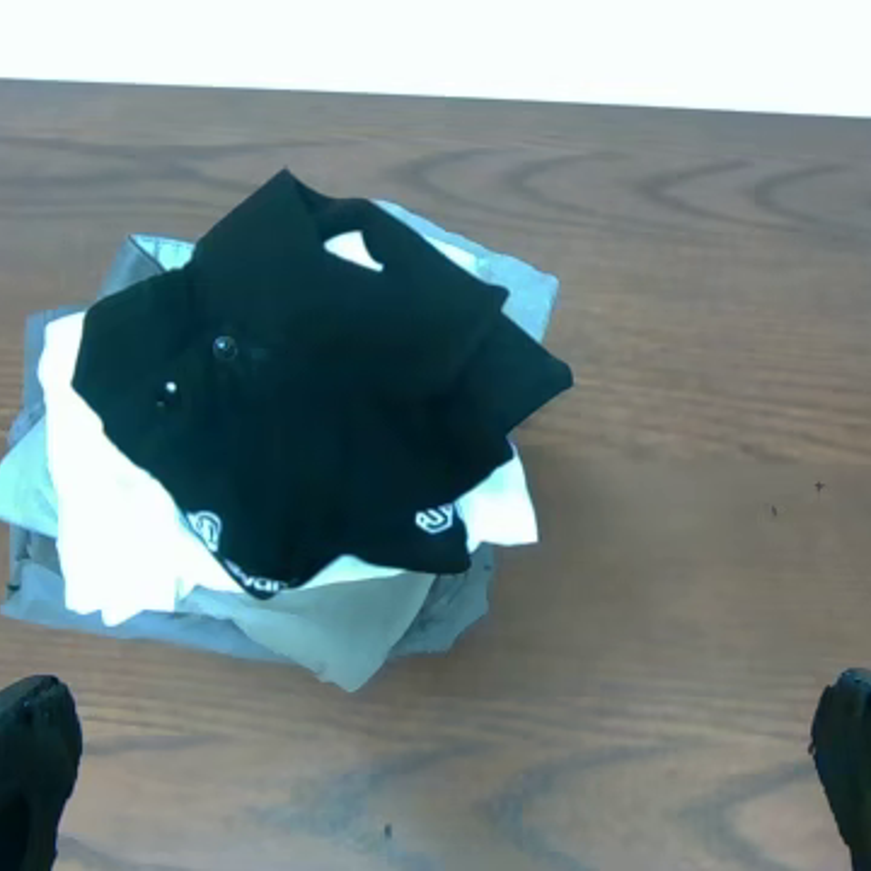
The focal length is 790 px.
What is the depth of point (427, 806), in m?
0.418
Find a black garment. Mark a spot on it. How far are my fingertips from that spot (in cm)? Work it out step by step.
Where the fingertips would meet: pixel (443, 714), depth ≈ 9.5 cm
Black garment: pixel (313, 385), depth ≈ 37.0 cm
Forward = object depth - fingertip depth = 37.0 - 9.5 = 27.5 cm
Right of the fingertips ≈ -6.4 cm
Down from the fingertips ≈ -5.7 cm
Straight-line distance = sqrt(forward^2 + right^2 + down^2) = sqrt(27.5^2 + (-6.4)^2 + (-5.7)^2) = 28.8 cm
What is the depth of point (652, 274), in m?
0.599
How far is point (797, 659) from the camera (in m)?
0.463
